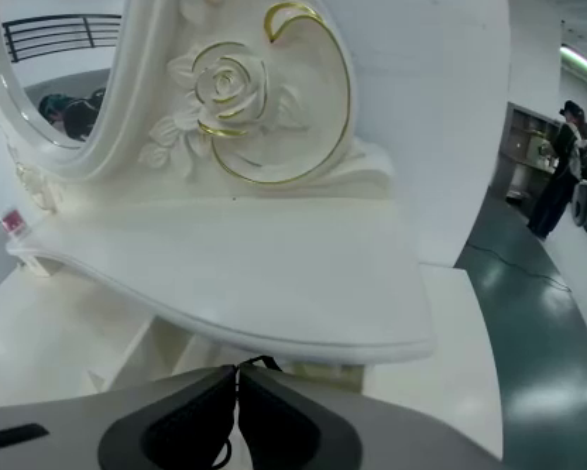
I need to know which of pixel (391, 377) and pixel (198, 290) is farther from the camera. Pixel (391, 377)
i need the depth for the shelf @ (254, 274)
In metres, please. About 0.126 meters
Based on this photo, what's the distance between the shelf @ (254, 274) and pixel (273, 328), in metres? About 0.039 meters
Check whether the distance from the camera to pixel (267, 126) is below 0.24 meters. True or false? True
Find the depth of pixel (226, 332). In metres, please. About 0.095 meters
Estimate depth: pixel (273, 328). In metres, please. About 0.097 meters
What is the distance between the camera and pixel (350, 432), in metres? About 0.049 meters
